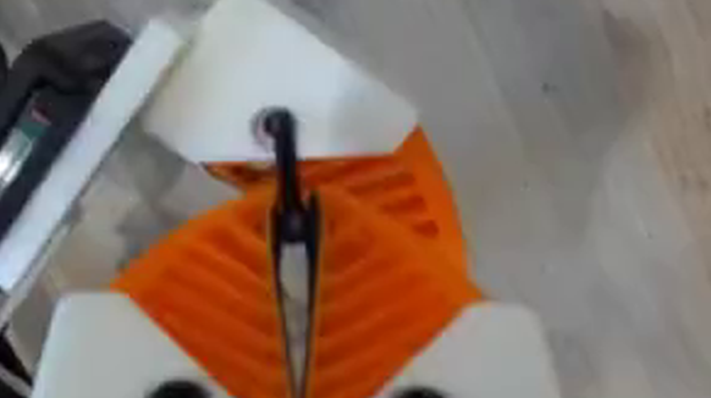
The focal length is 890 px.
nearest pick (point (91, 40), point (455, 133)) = point (91, 40)
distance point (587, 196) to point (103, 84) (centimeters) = 24.3
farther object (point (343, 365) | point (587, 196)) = point (587, 196)
